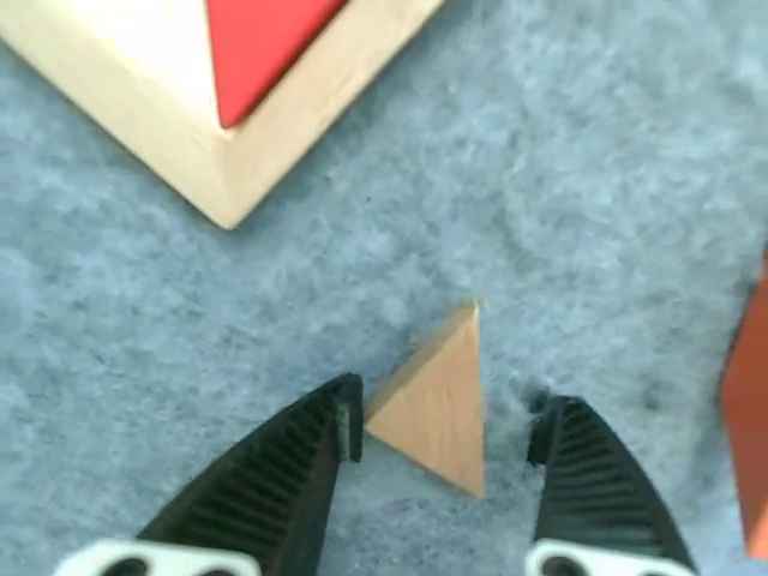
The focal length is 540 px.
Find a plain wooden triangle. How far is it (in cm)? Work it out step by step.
Position in the image: (438, 402)
Endpoints: (372, 397), (483, 397)
Span in the image = 483 − 372 = 111 px
Real span ≈ 2.3 cm
Depth = focal length × real span / span in the image = 540 × 2.3 / 111 = 11.2 cm
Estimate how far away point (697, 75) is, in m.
0.090
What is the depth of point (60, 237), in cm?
10.3
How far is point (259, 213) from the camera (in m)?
0.101
